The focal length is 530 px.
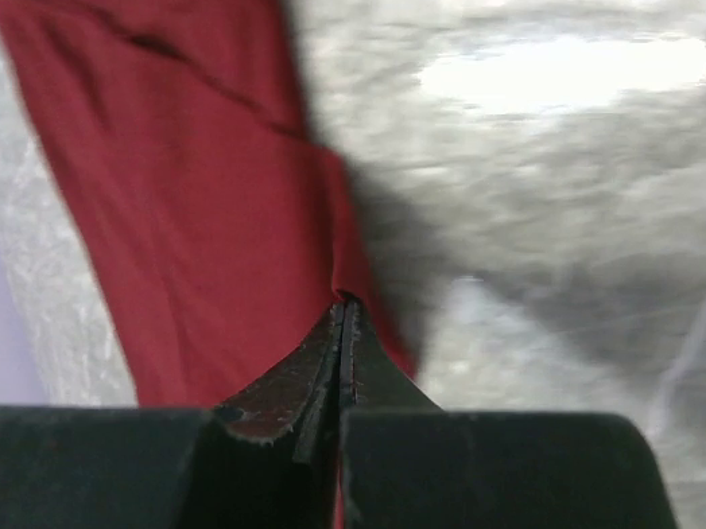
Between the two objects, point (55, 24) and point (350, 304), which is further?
point (55, 24)

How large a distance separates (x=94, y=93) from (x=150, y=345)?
149 mm

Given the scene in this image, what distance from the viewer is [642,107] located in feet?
0.349

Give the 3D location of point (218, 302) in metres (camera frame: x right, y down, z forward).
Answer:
(-0.061, 0.017, 0.244)

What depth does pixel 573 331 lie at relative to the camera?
0.134 metres

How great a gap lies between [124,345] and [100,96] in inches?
6.73

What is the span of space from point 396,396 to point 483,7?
0.308 feet

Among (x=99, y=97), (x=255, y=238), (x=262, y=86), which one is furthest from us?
(x=99, y=97)

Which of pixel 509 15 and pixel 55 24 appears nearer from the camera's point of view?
pixel 509 15

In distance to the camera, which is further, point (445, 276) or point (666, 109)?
point (445, 276)

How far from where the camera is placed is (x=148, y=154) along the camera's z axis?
239 millimetres

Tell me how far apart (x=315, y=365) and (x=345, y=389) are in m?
0.012

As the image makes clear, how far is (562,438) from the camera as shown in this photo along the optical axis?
0.108 ft

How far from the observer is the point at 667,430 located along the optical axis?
0.124 metres

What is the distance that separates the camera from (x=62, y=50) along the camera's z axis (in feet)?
0.893

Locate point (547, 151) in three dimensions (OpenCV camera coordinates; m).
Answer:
(0.046, -0.027, 0.124)

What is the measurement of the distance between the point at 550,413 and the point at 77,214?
0.363m

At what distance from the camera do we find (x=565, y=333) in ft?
0.445

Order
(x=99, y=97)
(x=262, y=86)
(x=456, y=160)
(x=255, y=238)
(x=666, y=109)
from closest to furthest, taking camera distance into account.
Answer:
(x=666, y=109), (x=456, y=160), (x=262, y=86), (x=255, y=238), (x=99, y=97)

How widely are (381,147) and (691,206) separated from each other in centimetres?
8.4

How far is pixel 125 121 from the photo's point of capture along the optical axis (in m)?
0.244

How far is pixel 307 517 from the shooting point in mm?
64

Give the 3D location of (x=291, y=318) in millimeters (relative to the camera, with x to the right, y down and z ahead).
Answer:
(-23, 20, 204)
